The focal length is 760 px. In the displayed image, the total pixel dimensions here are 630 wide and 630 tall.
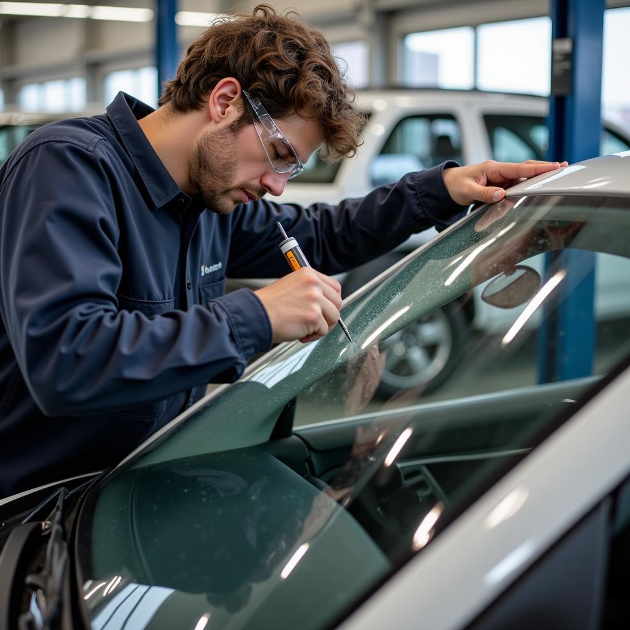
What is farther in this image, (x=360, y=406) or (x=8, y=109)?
(x=8, y=109)

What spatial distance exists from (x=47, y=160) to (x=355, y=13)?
973 cm

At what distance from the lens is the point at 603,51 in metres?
2.64

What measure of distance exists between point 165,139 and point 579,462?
3.63ft

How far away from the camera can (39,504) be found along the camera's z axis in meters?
1.36

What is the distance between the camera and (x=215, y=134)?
1.54 meters

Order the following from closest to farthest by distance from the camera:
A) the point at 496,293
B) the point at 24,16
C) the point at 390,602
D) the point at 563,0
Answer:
the point at 390,602 → the point at 496,293 → the point at 563,0 → the point at 24,16

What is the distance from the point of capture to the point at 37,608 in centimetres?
102

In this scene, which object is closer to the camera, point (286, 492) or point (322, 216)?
point (286, 492)

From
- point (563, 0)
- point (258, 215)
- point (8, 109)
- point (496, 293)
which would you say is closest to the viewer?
point (496, 293)

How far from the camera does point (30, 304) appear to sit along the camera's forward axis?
3.82 ft

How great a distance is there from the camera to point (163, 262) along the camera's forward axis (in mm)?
1628

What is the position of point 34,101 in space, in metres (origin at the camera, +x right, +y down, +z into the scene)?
(-6.32, -4.80, 17.16)

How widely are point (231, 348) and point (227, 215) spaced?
0.82m

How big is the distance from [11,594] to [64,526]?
208mm

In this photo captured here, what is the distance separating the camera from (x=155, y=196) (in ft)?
5.17

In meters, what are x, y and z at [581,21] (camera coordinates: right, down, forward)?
(0.89, -0.98, 2.56)

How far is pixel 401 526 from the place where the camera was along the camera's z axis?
3.43 ft

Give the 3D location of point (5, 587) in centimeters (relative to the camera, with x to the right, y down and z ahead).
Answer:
(-44, 38, 107)

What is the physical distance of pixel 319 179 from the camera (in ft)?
14.2

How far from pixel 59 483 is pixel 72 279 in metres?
0.50

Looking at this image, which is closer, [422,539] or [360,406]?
[422,539]

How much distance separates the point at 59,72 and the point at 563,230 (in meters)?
16.4
